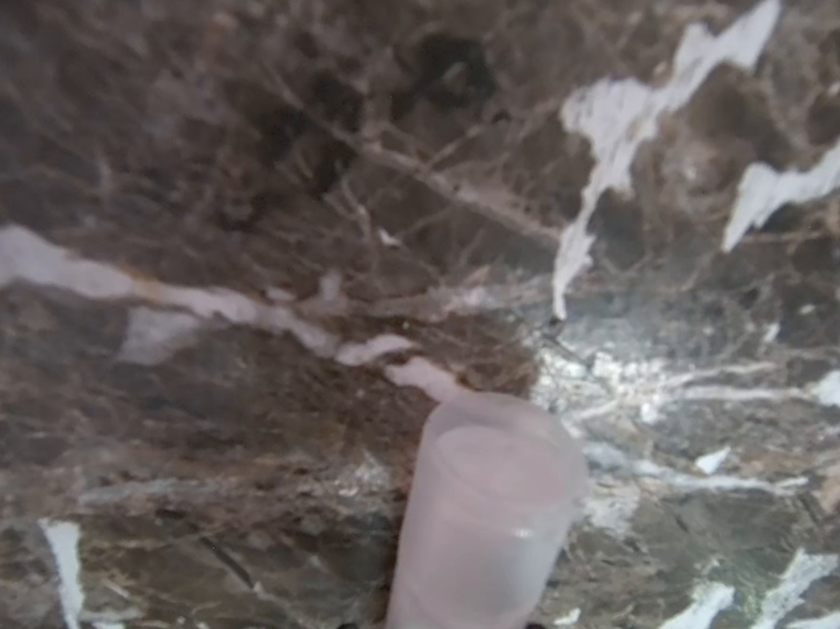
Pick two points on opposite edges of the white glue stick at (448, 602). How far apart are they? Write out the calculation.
Actual size ~ 2.4 cm
Edges: (392, 590), (527, 619)
Size in pixels = sqrt((527 - 392)**2 + (619 - 590)**2) = 138 px
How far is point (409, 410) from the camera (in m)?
0.084
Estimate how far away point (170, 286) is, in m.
0.069
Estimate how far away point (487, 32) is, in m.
0.057
